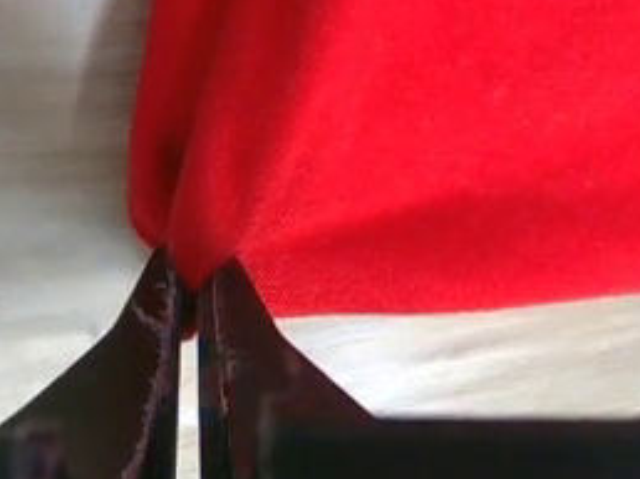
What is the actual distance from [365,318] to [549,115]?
0.167 ft

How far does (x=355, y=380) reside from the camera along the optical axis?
7.83 inches

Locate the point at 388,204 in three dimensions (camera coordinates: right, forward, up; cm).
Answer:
(1.1, 16.9, 0.6)

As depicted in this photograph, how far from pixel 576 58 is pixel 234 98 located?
0.063 meters

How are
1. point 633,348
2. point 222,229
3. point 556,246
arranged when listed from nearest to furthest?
point 222,229 < point 556,246 < point 633,348

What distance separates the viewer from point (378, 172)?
162mm

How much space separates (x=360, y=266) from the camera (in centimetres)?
17.2

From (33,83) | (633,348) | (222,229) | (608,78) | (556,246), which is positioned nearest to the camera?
(33,83)

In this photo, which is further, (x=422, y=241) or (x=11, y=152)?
(x=422, y=241)

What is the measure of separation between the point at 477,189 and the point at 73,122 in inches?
3.05

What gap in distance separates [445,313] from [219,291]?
8.5 cm

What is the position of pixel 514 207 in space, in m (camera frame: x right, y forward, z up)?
(0.036, 0.184, 0.006)

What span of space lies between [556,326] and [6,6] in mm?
146

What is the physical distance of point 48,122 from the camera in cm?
13.0

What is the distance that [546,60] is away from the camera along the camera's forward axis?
0.537 feet

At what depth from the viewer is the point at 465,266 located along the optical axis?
18.4 cm

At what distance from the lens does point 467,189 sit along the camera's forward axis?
0.176 metres

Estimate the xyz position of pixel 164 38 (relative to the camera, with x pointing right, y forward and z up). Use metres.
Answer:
(-0.021, 0.129, 0.027)

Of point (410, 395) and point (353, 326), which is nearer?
point (353, 326)

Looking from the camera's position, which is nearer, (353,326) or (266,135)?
(266,135)

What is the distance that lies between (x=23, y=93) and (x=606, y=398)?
0.580 feet

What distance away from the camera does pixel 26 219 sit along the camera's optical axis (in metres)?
0.138

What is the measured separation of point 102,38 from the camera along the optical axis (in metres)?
0.126
